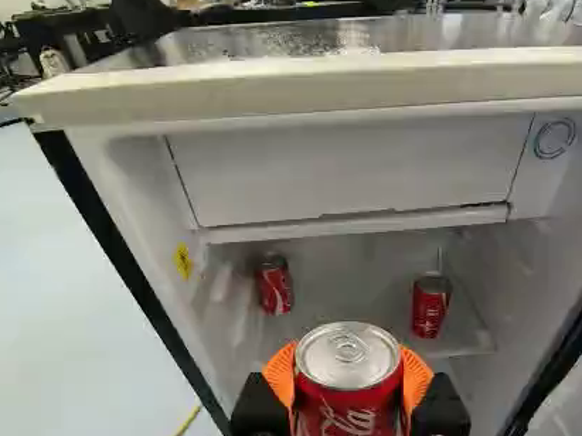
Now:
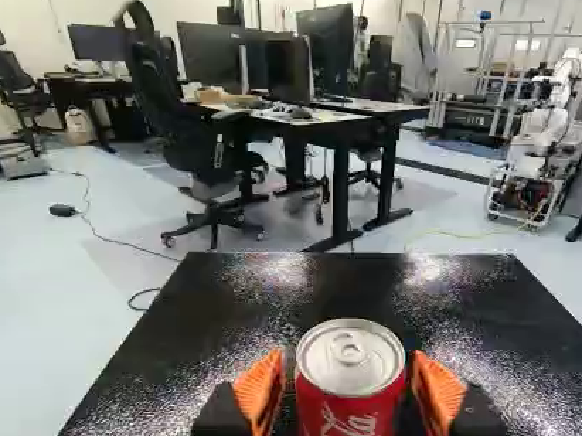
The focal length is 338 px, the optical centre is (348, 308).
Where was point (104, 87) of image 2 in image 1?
[74, 20]
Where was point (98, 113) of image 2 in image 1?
[73, 52]
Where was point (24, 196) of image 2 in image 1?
[14, 139]
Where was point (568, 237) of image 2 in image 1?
hidden
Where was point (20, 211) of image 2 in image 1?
[12, 153]
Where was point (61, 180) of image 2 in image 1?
hidden
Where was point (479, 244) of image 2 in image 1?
hidden
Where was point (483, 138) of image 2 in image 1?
hidden
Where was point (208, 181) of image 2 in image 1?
hidden
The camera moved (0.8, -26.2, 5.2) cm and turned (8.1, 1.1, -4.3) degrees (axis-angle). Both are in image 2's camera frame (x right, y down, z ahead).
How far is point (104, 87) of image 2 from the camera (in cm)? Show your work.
Match in image 1: (74, 20)
Lens distortion: too large to triangulate
Depth by eye ~ 371.1 cm
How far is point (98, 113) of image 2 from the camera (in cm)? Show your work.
Match in image 1: (73, 52)
Lens distortion: too large to triangulate
Depth by eye ~ 425.0 cm
